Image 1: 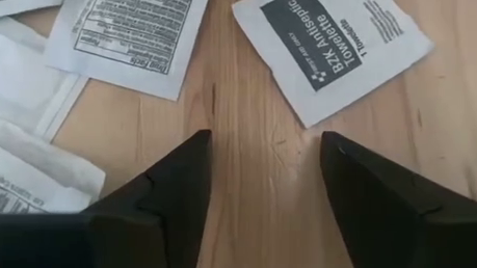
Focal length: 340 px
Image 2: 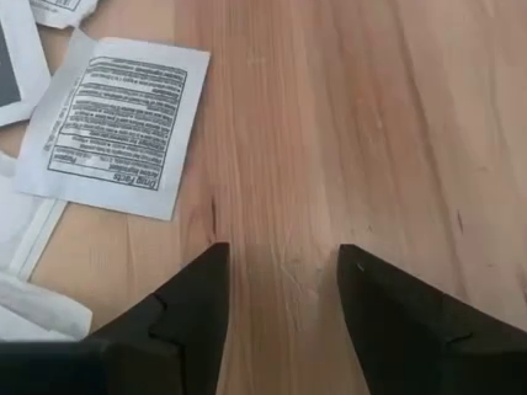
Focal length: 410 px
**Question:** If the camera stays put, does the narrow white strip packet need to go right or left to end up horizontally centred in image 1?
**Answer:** Left.

